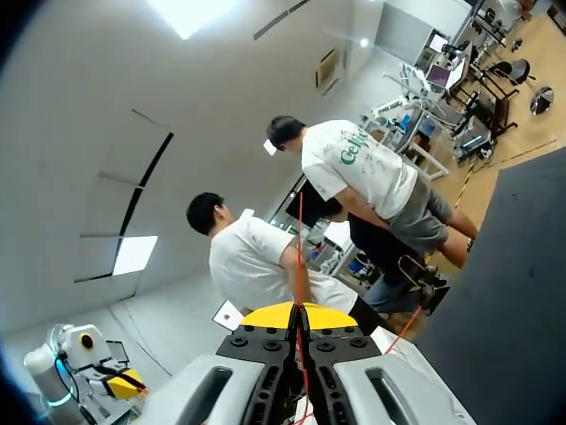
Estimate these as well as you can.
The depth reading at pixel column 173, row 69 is one hundred twenty-two centimetres.
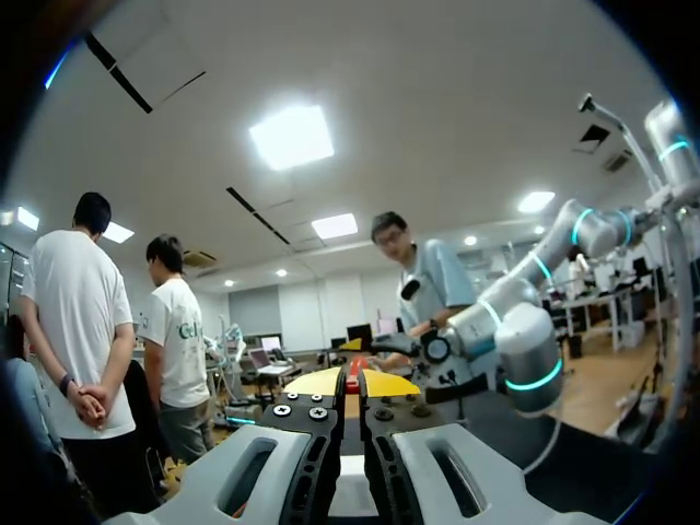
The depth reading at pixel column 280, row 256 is four hundred five centimetres.
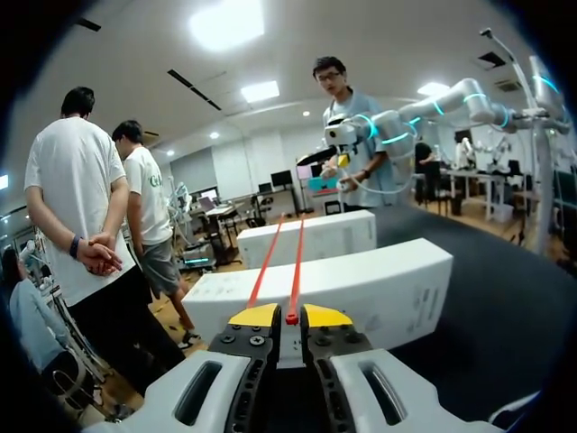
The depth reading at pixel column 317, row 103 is three hundred forty-nine centimetres.
